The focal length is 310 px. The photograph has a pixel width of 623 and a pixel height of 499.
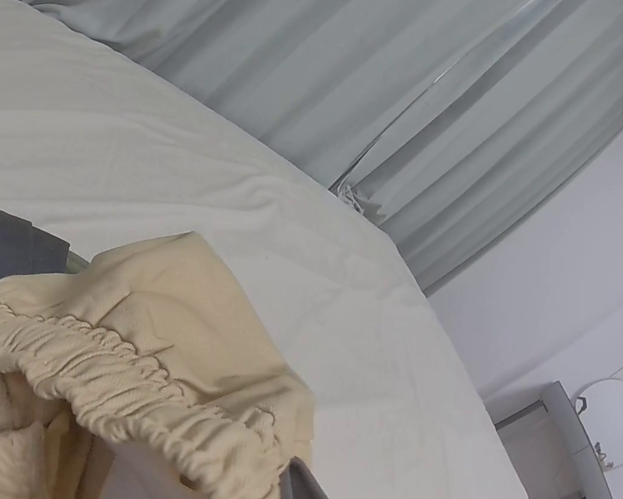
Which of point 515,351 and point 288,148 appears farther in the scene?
point 515,351

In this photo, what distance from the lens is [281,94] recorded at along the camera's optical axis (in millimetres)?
1068

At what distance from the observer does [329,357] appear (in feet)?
1.540

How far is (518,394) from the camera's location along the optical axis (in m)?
1.976

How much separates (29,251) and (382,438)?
0.506 m

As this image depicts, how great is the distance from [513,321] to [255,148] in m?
2.046

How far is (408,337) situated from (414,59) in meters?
1.002

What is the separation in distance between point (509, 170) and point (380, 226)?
0.821m

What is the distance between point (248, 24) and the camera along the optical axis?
2.824 feet

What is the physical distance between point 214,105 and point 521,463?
3077 millimetres

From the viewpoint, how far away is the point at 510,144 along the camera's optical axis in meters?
1.527

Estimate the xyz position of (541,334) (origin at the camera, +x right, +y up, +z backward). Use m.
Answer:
(1.621, -0.526, -1.894)

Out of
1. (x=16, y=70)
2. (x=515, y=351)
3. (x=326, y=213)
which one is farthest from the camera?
(x=515, y=351)

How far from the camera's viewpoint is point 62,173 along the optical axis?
0.294 m

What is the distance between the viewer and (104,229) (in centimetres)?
29.6

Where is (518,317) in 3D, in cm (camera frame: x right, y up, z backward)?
(146.2, -42.5, -197.5)

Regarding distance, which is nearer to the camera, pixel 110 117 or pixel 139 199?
pixel 139 199

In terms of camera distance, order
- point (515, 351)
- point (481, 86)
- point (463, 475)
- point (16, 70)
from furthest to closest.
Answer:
point (515, 351), point (481, 86), point (463, 475), point (16, 70)

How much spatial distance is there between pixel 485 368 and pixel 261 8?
242.1cm

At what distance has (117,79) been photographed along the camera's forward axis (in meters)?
0.596

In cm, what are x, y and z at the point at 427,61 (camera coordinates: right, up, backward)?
(46.1, 72.8, -111.3)

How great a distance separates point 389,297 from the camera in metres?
0.946
